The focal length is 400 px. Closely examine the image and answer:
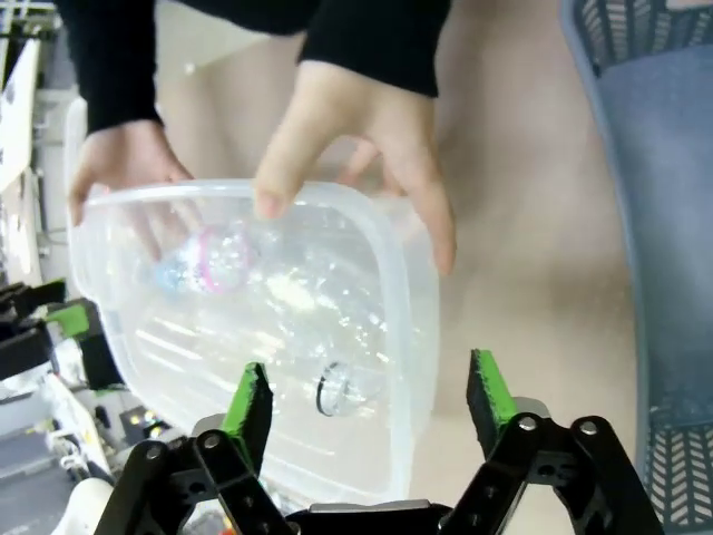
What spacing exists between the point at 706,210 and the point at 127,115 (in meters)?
0.491

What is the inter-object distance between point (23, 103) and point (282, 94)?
1577 millimetres

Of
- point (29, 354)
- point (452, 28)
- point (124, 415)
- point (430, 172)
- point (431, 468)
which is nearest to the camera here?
point (430, 172)

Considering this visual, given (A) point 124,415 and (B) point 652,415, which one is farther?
(A) point 124,415

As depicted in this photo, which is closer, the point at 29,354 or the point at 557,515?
the point at 29,354

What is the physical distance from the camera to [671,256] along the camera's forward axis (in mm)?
230

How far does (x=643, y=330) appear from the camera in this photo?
16.0cm

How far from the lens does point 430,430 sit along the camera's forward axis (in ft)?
1.216

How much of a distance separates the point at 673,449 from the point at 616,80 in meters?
0.274

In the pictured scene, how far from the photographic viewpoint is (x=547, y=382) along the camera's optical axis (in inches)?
11.74

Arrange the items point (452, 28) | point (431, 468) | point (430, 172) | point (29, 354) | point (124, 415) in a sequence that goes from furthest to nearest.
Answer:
point (124, 415)
point (431, 468)
point (452, 28)
point (29, 354)
point (430, 172)

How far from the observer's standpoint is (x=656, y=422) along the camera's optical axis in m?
0.246

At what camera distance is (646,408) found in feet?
0.515

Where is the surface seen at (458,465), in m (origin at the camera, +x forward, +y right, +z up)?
(0.360, 0.099, -0.185)

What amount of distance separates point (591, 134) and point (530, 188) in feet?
0.206

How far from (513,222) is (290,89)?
0.258 metres

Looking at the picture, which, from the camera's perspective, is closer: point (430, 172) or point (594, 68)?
point (430, 172)

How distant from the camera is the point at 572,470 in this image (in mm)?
88

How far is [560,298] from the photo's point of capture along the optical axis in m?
0.283

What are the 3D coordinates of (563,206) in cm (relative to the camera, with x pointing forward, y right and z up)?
(26.9, 15.1, 5.0)

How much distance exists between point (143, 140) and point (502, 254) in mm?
339

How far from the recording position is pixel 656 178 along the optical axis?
22.6 centimetres

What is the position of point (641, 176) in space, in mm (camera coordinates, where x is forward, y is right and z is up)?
(232, 201, 70)
